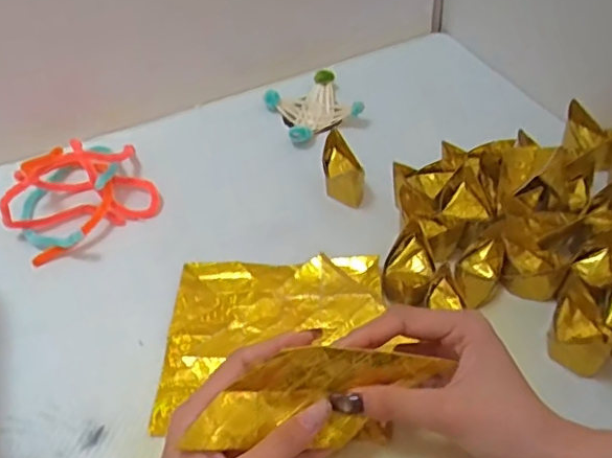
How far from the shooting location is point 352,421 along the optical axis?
340mm

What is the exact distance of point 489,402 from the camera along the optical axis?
324mm

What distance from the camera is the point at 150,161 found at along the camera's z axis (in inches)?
22.31

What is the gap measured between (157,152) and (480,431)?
38.8 cm

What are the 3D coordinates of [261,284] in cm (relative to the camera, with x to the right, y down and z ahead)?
(-3.4, 4.2, 45.7)

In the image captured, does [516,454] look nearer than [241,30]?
Yes

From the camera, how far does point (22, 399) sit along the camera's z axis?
40.5cm

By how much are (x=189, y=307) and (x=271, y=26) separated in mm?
356

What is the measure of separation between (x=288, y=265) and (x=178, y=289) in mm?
84

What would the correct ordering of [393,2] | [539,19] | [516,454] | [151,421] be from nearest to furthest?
[516,454] < [151,421] < [539,19] < [393,2]

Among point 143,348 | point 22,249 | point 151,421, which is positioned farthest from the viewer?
point 22,249

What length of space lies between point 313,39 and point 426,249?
0.317m

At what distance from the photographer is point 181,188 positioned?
0.548m

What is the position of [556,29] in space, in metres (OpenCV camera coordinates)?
(0.223, -0.178, 0.549)

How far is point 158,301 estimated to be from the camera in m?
0.451

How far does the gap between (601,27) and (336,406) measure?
0.365 meters

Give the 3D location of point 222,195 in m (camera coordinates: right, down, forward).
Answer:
(-0.074, -0.030, 0.543)

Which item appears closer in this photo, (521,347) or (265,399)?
(265,399)

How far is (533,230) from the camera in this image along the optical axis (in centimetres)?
47.1

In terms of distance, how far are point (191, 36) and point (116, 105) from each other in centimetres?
11.2

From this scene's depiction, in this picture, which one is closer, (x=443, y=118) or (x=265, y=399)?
(x=265, y=399)

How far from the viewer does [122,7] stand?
648mm

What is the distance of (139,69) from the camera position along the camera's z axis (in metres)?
0.668
